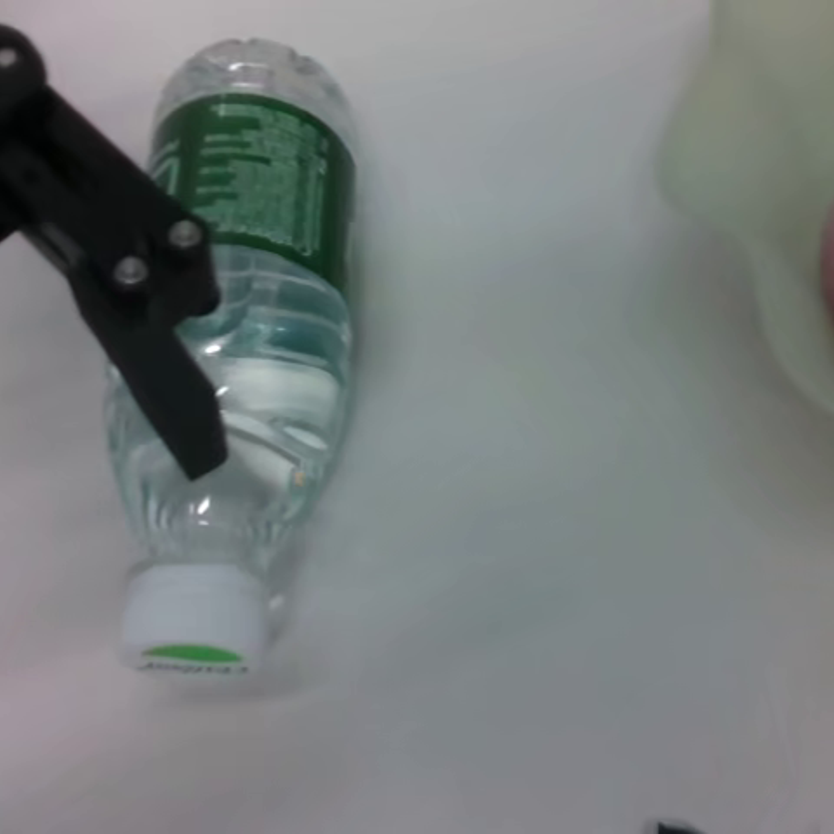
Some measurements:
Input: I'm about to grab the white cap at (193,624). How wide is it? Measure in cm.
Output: 3.1 centimetres
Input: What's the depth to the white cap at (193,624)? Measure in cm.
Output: 22.4 centimetres
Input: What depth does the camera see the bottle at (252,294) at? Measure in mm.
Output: 254 millimetres
